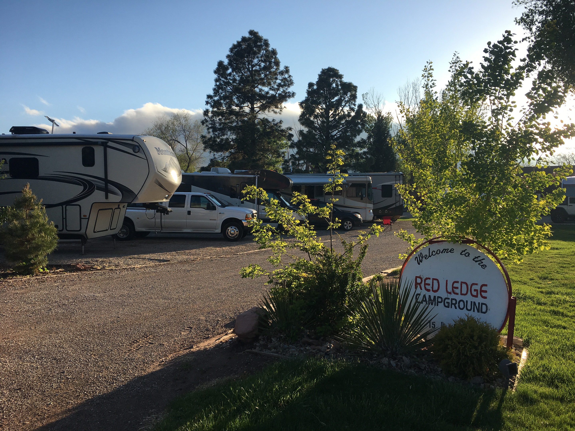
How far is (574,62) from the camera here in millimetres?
12711

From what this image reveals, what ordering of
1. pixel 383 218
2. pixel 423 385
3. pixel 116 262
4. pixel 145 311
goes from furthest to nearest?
pixel 383 218 → pixel 116 262 → pixel 145 311 → pixel 423 385

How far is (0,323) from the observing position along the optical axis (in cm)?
591

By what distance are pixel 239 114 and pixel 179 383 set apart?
35.7 m

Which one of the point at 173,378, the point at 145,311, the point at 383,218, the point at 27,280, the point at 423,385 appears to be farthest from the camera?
the point at 383,218

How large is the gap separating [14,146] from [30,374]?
10.6 meters

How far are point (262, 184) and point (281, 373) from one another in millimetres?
16358

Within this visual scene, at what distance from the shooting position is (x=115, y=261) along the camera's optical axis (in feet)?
37.0

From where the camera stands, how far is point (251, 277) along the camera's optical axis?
16.3ft

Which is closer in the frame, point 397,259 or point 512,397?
point 512,397

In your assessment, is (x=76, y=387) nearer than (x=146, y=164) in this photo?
Yes

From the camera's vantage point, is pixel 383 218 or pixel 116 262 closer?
pixel 116 262

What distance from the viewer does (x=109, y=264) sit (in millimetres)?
10922

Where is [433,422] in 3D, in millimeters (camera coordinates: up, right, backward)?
(-1489, 1053, -2912)

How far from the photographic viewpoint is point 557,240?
49.3ft

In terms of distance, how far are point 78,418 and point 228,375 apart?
1.32 m

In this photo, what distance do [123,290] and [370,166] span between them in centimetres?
3880

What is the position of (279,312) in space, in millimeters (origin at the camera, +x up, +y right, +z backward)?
(-1105, -92, -4617)

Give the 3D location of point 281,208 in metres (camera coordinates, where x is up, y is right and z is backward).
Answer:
(0.10, -0.08, -5.16)

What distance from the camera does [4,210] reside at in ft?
30.8

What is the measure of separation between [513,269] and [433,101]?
224 inches

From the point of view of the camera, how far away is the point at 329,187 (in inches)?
207

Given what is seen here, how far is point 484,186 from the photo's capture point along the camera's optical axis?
13.6 ft
